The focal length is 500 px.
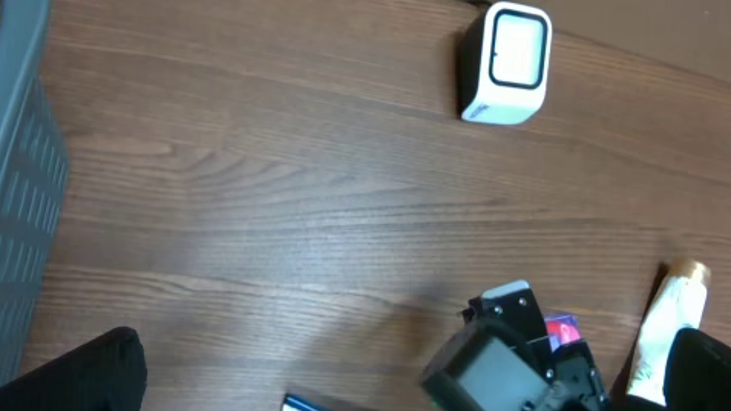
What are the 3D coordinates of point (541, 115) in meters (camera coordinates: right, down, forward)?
(0.233, -0.118, 0.637)

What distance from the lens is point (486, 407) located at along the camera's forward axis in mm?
275

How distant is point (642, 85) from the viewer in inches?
27.80

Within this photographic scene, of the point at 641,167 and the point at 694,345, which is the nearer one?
the point at 694,345

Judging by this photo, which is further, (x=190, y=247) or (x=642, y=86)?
(x=642, y=86)

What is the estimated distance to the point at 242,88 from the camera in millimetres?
519

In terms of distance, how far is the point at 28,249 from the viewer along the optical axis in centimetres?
36.2

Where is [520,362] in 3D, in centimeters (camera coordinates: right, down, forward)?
(8.9, 8.9, 28.3)

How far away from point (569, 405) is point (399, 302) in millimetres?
269

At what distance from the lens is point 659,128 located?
2.307ft

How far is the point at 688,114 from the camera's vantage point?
0.727 m

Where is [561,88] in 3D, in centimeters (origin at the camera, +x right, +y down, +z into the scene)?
(26.8, -16.0, 65.5)

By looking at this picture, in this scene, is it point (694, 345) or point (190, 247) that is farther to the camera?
point (190, 247)

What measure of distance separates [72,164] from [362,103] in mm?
289

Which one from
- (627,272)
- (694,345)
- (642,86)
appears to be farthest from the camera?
(642,86)

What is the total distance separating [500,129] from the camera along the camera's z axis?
24.13 inches

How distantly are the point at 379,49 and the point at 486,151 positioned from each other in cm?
17.8

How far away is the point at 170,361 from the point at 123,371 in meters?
0.408

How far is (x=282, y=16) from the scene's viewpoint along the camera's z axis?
54.5 cm

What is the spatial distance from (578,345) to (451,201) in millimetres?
223

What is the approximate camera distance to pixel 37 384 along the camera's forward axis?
7.5 cm

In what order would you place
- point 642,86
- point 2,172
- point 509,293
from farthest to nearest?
1. point 642,86
2. point 509,293
3. point 2,172

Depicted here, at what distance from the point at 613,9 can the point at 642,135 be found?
18.8 centimetres
